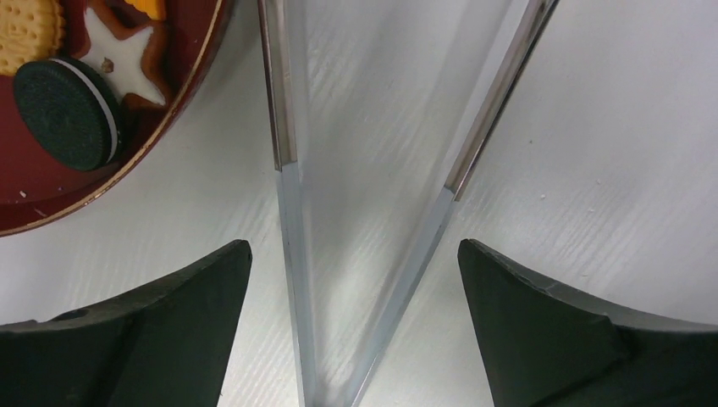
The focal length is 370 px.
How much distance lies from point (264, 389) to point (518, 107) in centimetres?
18.9

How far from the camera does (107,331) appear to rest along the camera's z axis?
0.065m

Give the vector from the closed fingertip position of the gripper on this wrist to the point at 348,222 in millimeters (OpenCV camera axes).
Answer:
(-2, -9, 19)

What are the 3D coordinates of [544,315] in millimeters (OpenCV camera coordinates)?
(42, 25, 82)

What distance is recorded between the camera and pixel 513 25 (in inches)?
5.58

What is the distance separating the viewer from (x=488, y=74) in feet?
0.482

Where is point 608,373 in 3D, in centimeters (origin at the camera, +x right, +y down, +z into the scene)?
(4.3, 2.9, 6.2)

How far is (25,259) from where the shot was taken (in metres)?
0.189

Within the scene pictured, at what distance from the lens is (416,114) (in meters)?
0.153

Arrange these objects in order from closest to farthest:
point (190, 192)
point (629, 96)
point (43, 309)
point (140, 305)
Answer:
point (140, 305) < point (629, 96) < point (190, 192) < point (43, 309)

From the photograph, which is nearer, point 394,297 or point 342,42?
point 342,42

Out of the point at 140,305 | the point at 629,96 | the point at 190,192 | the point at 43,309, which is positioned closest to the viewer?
the point at 140,305

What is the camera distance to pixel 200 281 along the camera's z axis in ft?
0.337

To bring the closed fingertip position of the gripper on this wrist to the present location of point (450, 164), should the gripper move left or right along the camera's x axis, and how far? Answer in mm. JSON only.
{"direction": "right", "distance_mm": 42}

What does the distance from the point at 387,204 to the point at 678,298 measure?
139mm

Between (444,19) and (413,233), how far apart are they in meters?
0.089

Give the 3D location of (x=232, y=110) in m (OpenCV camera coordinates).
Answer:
(-0.054, -0.041, 0.159)

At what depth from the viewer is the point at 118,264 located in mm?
185

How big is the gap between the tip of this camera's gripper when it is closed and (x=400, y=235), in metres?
0.028

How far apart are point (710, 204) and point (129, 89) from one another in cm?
24.4

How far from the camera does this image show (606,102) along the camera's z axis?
0.479ft

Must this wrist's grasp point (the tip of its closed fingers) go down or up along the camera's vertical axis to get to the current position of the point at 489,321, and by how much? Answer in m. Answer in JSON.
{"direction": "down", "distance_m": 0.020}

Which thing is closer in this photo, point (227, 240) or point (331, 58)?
point (331, 58)

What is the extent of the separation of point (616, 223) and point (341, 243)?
0.122 m

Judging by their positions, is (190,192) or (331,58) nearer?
(331,58)

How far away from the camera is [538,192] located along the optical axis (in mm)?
158

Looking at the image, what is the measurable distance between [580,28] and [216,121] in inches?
6.02
